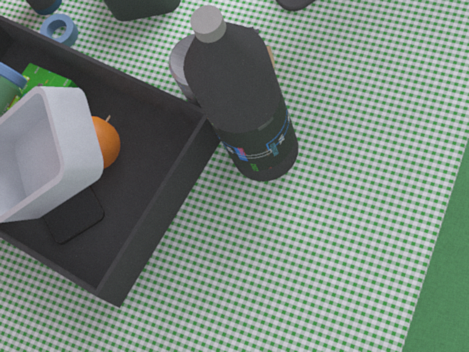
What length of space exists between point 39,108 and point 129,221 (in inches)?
7.38

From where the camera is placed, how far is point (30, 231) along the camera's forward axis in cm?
95.8

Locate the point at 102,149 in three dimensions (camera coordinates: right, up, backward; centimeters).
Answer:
(-16.8, 3.3, -91.3)

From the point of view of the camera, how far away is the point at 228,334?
0.856 m

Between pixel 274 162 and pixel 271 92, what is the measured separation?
0.145 meters

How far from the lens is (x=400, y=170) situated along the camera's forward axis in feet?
2.892

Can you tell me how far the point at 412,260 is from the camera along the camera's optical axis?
2.756 ft

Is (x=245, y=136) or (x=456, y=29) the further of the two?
(x=456, y=29)

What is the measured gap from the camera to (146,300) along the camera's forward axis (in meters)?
0.893

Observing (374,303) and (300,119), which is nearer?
(374,303)

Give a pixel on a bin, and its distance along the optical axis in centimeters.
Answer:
(39, 153), 89.7 centimeters

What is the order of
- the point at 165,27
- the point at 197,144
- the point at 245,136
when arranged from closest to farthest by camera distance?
1. the point at 245,136
2. the point at 197,144
3. the point at 165,27

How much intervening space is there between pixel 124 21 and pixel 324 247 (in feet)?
1.485

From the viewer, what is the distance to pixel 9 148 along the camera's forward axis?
931 millimetres

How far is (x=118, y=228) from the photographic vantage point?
93.2 centimetres

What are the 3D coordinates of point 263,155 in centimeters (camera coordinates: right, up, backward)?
(3.4, 2.4, -83.7)

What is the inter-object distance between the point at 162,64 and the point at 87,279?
0.317 meters

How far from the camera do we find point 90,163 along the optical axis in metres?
0.800
